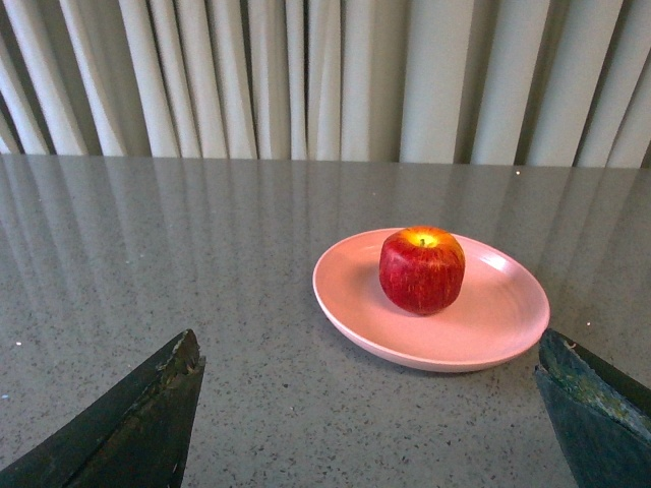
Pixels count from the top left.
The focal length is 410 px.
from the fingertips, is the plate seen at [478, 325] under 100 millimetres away No
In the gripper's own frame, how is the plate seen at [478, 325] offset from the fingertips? Right by 116 millimetres, down by 148 millimetres, forward by 176 millimetres
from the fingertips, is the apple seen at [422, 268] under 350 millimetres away Yes
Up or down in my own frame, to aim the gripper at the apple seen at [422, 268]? Down
